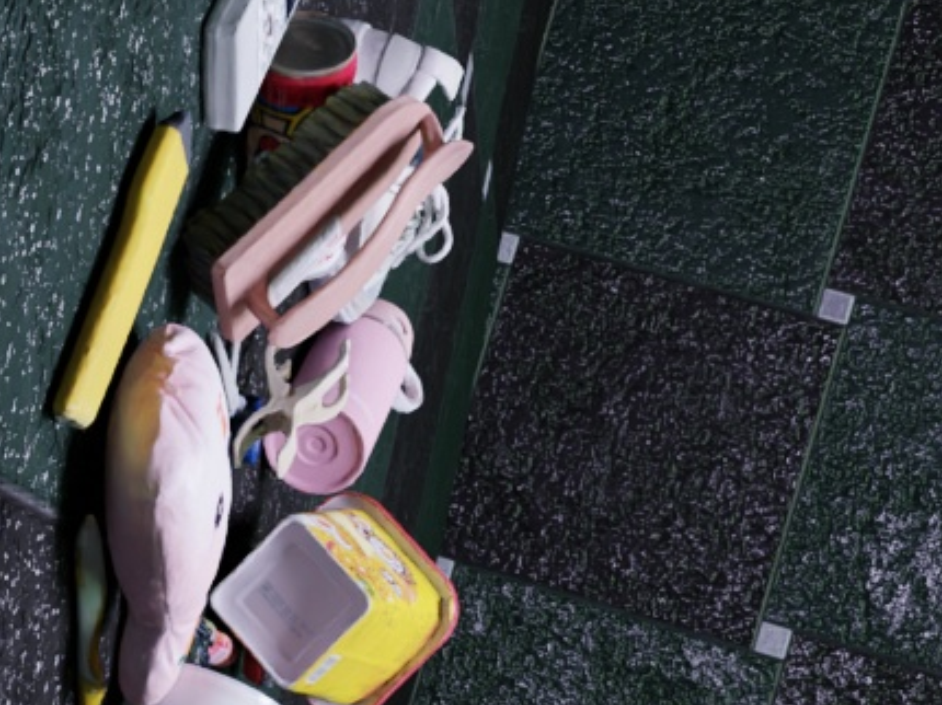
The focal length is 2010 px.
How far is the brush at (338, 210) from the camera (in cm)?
93.8
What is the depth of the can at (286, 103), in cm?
101.1
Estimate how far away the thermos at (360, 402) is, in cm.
131.9
